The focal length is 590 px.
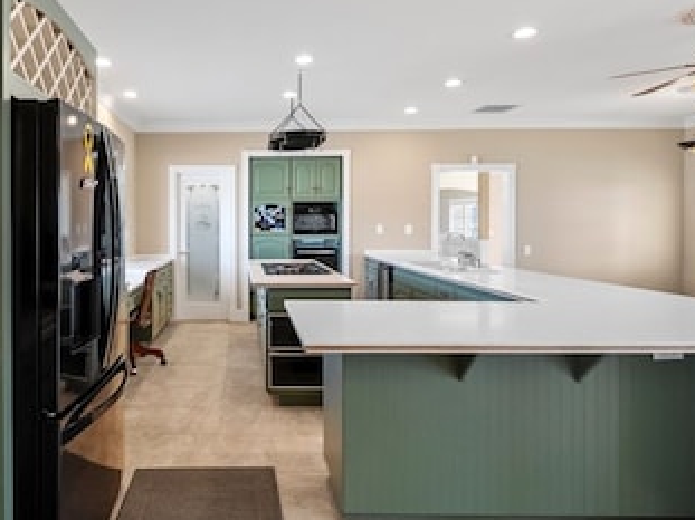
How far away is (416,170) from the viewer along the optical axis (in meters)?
7.79

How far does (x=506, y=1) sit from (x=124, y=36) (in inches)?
93.5

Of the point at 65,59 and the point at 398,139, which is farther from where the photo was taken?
the point at 398,139

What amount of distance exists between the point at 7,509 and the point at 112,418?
648 millimetres

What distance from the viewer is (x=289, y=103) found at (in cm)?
622

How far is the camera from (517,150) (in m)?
8.01

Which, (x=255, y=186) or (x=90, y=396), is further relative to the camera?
(x=255, y=186)

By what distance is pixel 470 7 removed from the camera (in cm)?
359

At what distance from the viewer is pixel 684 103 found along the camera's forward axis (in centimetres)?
730

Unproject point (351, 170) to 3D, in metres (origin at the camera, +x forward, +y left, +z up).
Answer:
(7.59, 0.01, 1.15)

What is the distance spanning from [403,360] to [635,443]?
105cm

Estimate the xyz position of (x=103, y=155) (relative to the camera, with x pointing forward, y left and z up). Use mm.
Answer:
(2113, 944, 405)

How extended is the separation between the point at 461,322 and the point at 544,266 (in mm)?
5785

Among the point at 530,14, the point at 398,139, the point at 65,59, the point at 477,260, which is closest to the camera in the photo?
the point at 65,59

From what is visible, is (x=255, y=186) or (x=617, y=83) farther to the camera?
(x=255, y=186)

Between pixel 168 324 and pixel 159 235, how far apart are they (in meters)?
1.16

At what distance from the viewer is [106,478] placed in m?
2.33

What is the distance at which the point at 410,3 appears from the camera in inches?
135

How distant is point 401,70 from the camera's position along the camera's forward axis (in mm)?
5035

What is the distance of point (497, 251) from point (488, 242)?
0.17m

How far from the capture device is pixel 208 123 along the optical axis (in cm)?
720

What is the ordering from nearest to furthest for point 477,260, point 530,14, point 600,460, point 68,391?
point 68,391
point 600,460
point 530,14
point 477,260

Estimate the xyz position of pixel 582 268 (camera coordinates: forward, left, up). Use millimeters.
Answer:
(8308, -2836, -69)
